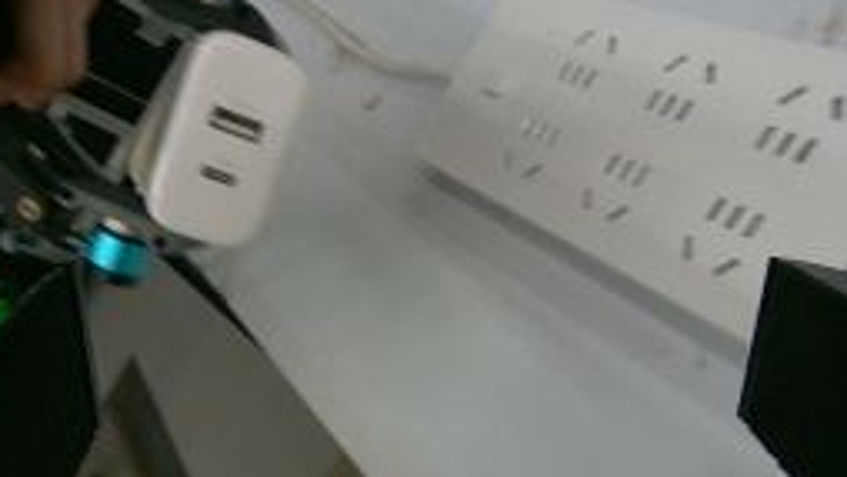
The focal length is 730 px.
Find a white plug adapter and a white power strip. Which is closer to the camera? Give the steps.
White plug adapter: pixel (225, 101), depth ≈ 16.4 cm
White power strip: pixel (708, 148), depth ≈ 22.8 cm
Depths: 16.4 < 22.8
Closer to the camera: white plug adapter
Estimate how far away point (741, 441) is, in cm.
22.2
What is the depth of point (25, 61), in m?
0.23
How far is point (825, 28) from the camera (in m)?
0.24
